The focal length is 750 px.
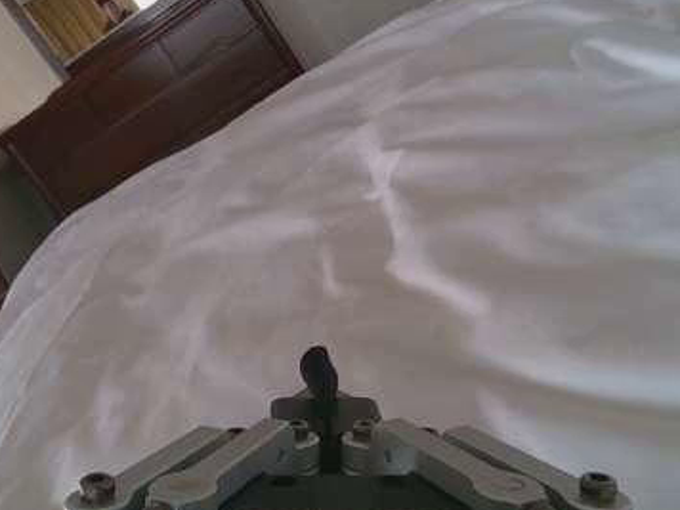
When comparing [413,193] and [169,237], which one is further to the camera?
[169,237]

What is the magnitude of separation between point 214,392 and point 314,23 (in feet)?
9.690

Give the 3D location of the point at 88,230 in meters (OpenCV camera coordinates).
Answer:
(-0.427, -0.042, 1.245)

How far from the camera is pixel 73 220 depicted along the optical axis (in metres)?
1.414

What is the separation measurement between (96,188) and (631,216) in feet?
9.158

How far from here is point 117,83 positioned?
280.5cm

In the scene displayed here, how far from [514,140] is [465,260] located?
13.2cm

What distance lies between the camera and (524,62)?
2.145 ft

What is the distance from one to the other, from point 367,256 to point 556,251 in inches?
6.28

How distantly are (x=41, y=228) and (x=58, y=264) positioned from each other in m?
2.114

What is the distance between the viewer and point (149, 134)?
2880mm

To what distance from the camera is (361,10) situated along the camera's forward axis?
10.557ft

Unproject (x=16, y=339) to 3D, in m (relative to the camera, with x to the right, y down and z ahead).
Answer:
(-0.393, 0.103, 0.883)

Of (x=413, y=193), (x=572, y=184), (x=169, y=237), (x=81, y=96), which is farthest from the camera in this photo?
(x=81, y=96)

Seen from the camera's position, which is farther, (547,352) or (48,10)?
(48,10)

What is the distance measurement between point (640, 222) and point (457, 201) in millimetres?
143

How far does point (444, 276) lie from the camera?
0.451 metres

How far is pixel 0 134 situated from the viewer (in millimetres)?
2844

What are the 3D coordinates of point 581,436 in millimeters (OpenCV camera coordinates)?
(97, 74, 313)

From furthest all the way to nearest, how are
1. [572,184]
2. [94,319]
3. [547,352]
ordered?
[94,319] → [572,184] → [547,352]

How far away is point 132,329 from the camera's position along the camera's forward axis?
0.706 meters

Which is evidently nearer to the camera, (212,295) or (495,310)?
(495,310)

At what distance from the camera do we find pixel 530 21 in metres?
0.788
